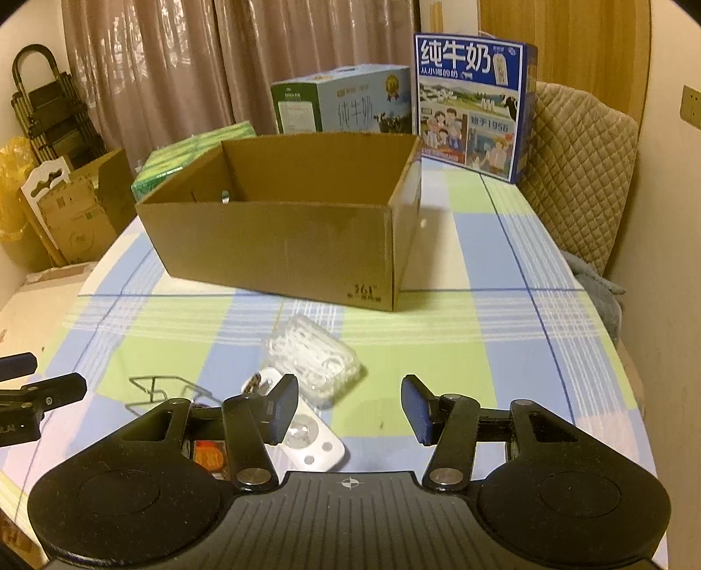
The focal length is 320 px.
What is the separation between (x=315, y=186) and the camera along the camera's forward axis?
0.502 meters

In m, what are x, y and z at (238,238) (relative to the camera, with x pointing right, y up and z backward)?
(-0.120, 0.071, -0.335)

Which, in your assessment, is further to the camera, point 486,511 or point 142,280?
point 142,280

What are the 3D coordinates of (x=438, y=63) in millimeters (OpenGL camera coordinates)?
(167, 452, -479)

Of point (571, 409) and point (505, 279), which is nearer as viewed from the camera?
point (571, 409)

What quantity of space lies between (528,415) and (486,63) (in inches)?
23.38

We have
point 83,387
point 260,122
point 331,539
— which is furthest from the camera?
point 260,122

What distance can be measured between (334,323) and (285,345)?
2.66 inches

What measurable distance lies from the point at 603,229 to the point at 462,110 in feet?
1.671

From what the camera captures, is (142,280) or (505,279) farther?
(142,280)

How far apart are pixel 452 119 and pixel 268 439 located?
64.6 cm

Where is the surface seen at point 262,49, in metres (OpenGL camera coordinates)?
(-0.387, 1.123, -1.087)

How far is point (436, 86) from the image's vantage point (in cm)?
51.7

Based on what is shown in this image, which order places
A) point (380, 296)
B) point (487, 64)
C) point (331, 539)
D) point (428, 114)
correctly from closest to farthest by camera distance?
point (331, 539)
point (380, 296)
point (487, 64)
point (428, 114)

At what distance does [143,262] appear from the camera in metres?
0.479

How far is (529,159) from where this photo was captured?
0.587m

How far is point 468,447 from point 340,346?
0.233 metres

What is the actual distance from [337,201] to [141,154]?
5.379 feet

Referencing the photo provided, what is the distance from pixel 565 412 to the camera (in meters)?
0.243

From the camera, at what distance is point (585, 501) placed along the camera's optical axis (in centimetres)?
4.1

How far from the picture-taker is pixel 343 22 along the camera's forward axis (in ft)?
3.300

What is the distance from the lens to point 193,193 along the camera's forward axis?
445 millimetres

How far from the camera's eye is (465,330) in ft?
1.074
